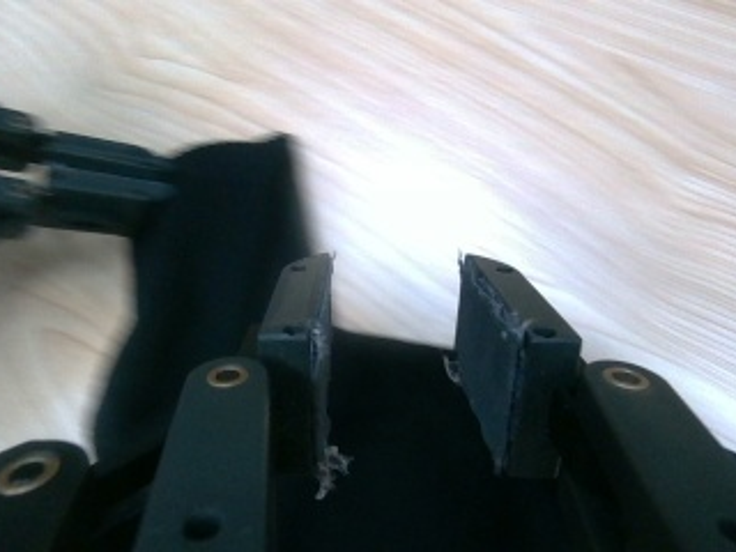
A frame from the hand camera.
Input: need distance pixel (111, 277) to the wooden table at pixel (599, 150)
(in centimetres) Answer in JSON.
Output: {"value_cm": 19.1}
Input: Tell me whether pixel (389, 348) is closer to the camera than pixel (454, 166). Answer in JSON.
Output: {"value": true}
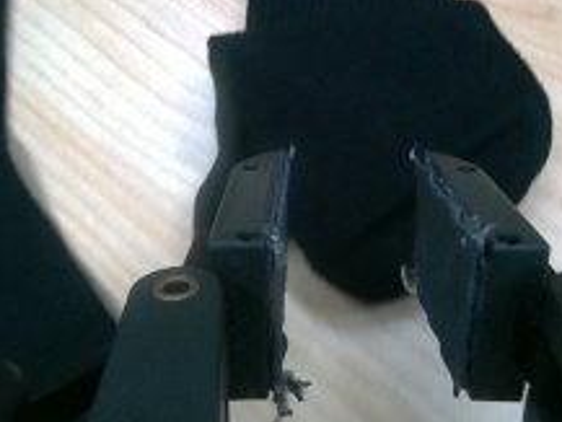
Input: need distance the folded sock at pixel (371, 110) to pixel (350, 216)
(in centimetres) Answer in JSON.
Output: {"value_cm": 3.8}
Input: Tell me whether pixel (345, 260) is closer to the camera than the folded sock at pixel (371, 110). Answer in JSON.
Output: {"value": true}
